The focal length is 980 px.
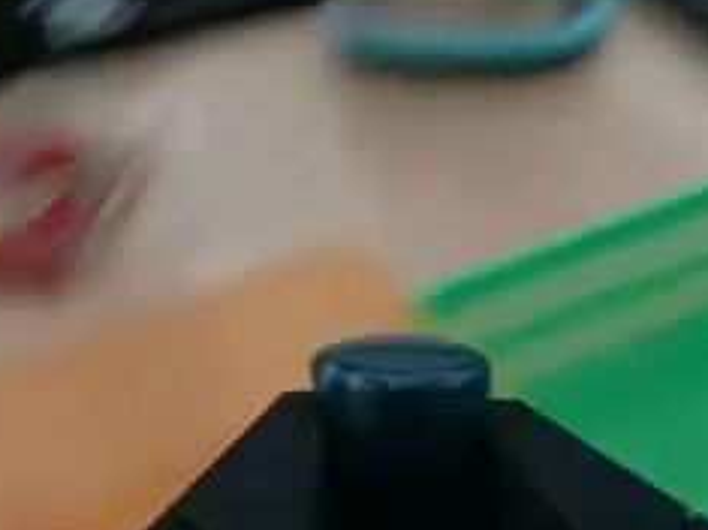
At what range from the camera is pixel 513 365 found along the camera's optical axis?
0.342 metres

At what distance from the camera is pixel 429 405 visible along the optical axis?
0.299 feet

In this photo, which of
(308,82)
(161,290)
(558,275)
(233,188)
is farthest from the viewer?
(308,82)

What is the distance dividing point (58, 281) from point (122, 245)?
35 millimetres

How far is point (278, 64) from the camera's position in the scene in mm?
568

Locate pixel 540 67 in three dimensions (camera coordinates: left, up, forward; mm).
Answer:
(-101, 107, 536)

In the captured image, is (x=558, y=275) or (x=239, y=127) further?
(x=239, y=127)

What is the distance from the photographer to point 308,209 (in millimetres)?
457

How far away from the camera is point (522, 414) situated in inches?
3.93

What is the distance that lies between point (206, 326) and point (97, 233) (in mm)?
154

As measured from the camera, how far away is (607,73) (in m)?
0.524

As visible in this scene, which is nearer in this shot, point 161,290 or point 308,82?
point 161,290

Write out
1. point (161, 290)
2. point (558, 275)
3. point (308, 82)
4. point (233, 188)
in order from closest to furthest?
point (558, 275), point (161, 290), point (233, 188), point (308, 82)

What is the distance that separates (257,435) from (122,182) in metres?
0.406

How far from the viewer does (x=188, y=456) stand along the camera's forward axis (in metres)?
0.345

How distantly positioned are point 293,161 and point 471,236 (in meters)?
0.108

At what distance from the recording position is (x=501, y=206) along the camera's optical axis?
1.460 feet

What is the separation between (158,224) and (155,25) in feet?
0.618

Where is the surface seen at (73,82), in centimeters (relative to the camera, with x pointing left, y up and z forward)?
(16.8, 10.9, 57.2)

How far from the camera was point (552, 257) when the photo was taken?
329mm

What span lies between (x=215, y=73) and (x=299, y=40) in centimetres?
5.7

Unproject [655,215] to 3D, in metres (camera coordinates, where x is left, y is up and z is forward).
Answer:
(-0.102, 0.017, 0.339)
